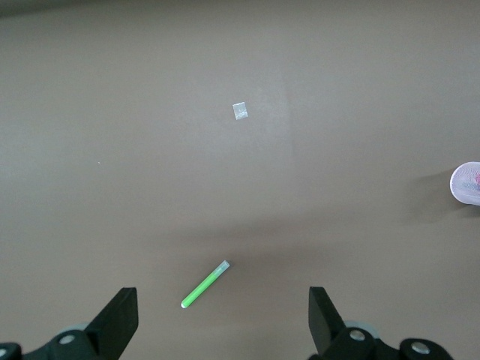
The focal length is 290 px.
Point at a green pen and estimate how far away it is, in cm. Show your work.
Position in the image: (208, 280)
Edges: (182, 307), (227, 261)
Size in pixels = sqrt((227 - 182)^2 + (307 - 261)^2) = 64 px
Physical size: about 13.4 cm
Depth = focal length * physical size / size in pixels = 290 * 13.4 / 64 = 60.7 cm
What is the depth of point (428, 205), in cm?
56.0
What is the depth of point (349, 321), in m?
0.579
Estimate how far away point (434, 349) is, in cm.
9.3
